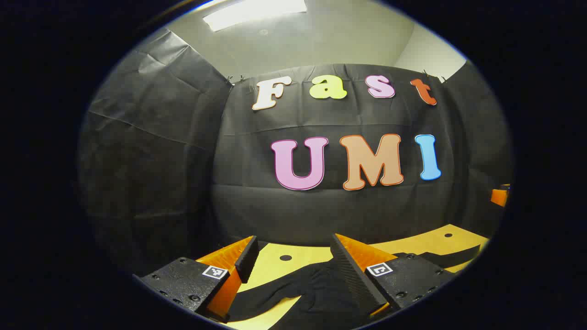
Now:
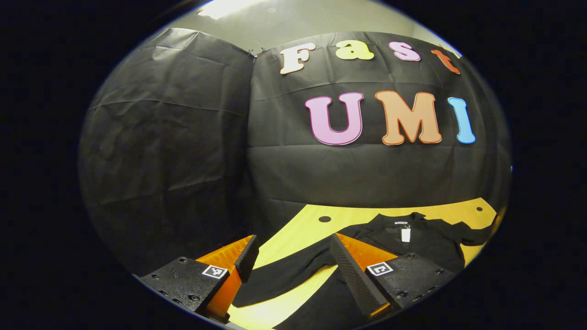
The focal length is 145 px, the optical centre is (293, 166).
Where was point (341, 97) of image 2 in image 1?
[306, 141]
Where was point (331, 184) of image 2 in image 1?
[292, 226]
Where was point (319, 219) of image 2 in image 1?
[280, 257]
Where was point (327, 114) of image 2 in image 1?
[291, 158]
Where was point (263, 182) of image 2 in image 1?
[224, 220]
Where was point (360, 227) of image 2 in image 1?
[320, 265]
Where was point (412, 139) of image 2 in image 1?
[372, 183]
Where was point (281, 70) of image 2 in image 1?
[253, 106]
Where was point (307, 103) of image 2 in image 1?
[273, 146]
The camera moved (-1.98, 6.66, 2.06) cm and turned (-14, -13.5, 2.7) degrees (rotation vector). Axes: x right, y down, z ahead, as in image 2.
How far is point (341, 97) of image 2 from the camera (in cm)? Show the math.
Same point in image 1: (306, 141)
Lens distortion: too large to triangulate
Estimated depth: about 63.2 cm
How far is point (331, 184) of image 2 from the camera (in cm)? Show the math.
Same point in image 1: (292, 226)
Lens distortion: too large to triangulate
Estimated depth: about 69.9 cm
